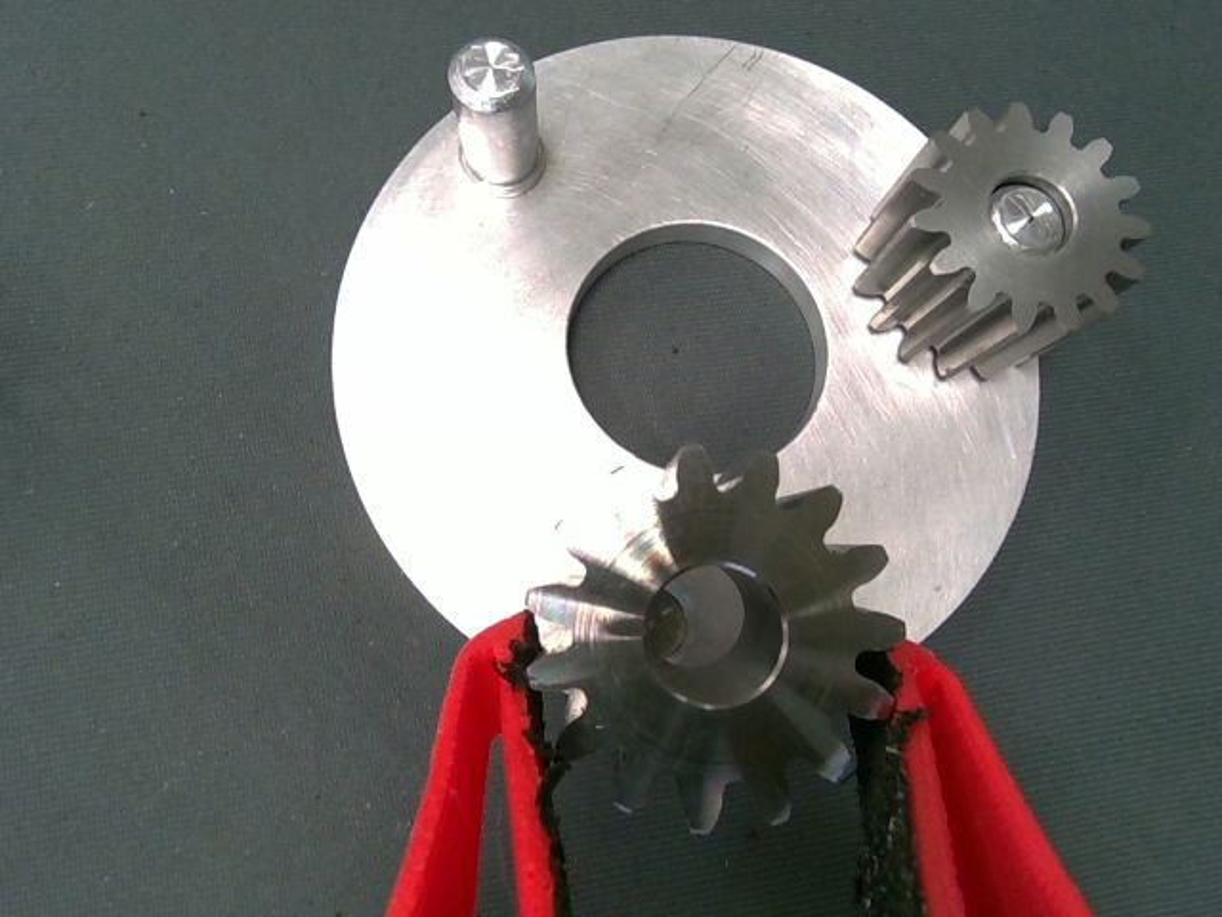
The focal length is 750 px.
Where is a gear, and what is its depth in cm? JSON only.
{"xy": [999, 239], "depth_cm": 11.8}
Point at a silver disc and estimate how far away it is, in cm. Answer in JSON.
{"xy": [739, 148], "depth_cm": 14.3}
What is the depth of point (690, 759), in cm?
7.7
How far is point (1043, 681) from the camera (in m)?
0.139
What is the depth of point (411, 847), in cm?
6.7
